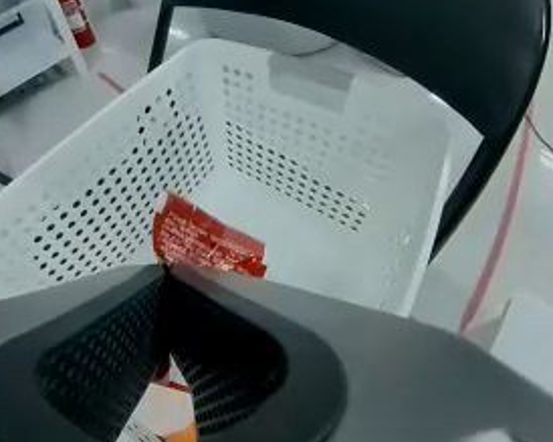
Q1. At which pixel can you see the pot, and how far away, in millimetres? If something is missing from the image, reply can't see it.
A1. can't see it

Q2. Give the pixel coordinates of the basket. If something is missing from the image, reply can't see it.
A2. (269, 132)

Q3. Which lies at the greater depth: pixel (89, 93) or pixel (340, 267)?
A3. Pixel (89, 93).

